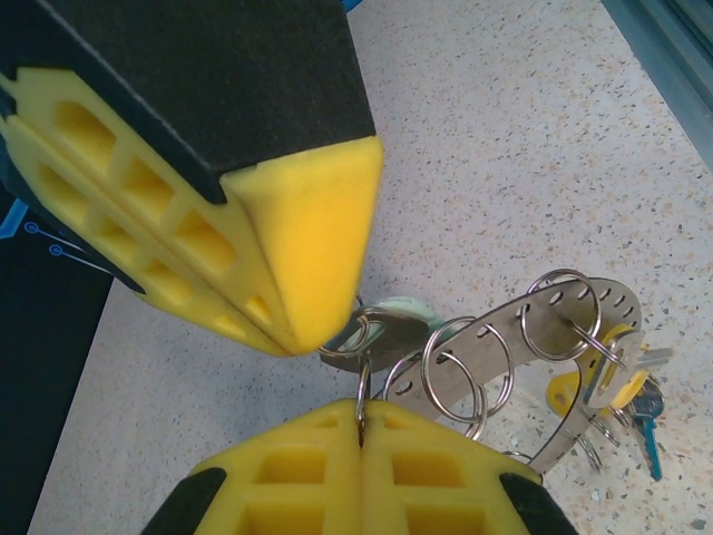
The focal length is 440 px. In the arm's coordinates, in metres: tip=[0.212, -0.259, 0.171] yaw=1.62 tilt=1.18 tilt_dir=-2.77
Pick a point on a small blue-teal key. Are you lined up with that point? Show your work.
Small blue-teal key: at (647, 404)
Spot straight below the gripper: (573, 498)
Gap right in the image ≈ 0.043 m
Gap up in the image ≈ 0.034 m
Image right, in the arm's axes = (cos(yaw), sin(yaw)) = (cos(1.62), sin(1.62)) = (-0.049, 0.999)
Image up, in the arm's axes = (-sin(yaw), cos(yaw)) = (-0.999, -0.049)
Move = gap right × image right + gap up × image up = 0.043 × (-0.049, 0.999) + 0.034 × (-0.999, -0.049) = (-0.036, 0.041) m
Target = tip + move = (0.212, -0.259) + (-0.036, 0.041) = (0.176, -0.218) m
Distance to move = √((-0.036)² + 0.041²) = 0.055 m
Lined up (within 0.02 m)? 0.055 ≥ 0.02, so no
